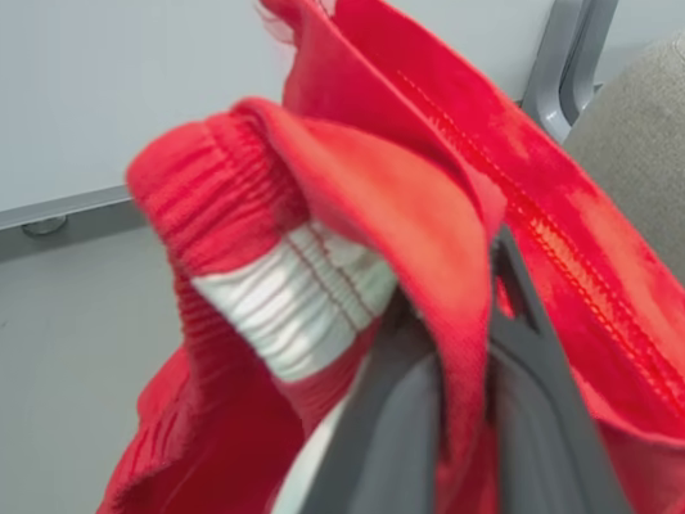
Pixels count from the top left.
Q: What's the range from the camera to point (249, 318)?
A: 3.5 in
Q: Is it more than 1 in from the camera to point (507, 378)?
A: yes
Q: What distance separates point (215, 226) from the camera?
A: 3.4 in
Q: Compare the depth of point (229, 39) and point (435, 330). Which is farther?
A: point (229, 39)
Q: Does point (189, 59) fall at a range of less than 14 in from the camera?
A: no
Q: What's the distance to point (73, 177) from the camera position?
A: 22.5 in
